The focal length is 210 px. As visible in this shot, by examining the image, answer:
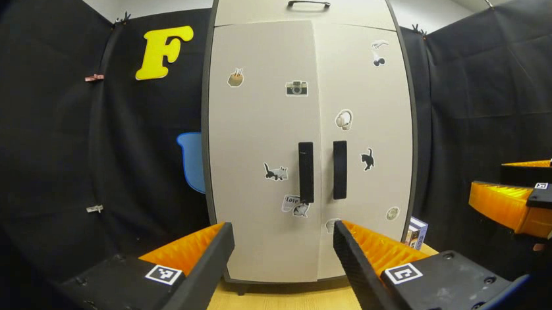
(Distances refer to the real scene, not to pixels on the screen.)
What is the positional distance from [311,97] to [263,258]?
46.7cm

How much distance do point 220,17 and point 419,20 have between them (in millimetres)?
1446

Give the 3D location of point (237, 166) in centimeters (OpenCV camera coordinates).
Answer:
(-8.5, 3.1, 46.1)

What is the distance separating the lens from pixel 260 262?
497 mm

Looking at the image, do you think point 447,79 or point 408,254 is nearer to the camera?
point 408,254

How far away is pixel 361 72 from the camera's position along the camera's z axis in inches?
16.72

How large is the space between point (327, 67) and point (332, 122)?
0.471 feet

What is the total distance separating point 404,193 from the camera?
18.53 inches

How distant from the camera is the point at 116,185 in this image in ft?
2.631

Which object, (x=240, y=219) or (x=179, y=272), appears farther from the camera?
(x=240, y=219)

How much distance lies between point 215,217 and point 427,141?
3.972ft

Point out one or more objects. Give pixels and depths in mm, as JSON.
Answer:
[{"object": "shoe cabinet", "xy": [310, 136], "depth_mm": 441}]

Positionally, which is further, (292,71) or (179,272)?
(292,71)

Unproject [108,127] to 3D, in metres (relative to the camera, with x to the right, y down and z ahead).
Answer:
(-0.811, -0.112, 0.773)

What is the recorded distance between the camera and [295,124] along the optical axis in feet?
1.427

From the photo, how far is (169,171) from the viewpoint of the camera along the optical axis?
0.882 m

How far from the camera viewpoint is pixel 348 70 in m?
0.423

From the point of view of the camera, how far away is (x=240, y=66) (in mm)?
432
